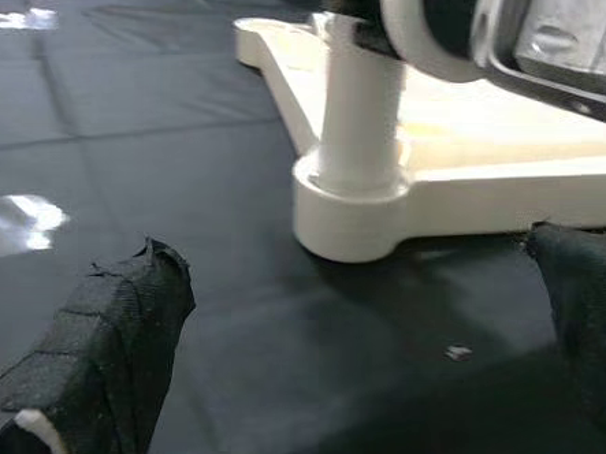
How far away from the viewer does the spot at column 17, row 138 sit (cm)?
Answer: Its depth is about 36.8 centimeters.
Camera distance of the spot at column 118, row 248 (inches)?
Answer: It's 10.7 inches away.
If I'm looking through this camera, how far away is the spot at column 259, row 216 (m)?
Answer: Depth: 0.307 meters.
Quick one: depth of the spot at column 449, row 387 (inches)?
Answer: The camera is 8.2 inches from the spot at column 449, row 387.
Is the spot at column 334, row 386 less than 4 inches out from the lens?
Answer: no
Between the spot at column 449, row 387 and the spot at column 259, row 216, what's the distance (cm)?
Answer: approx 14.3 centimeters
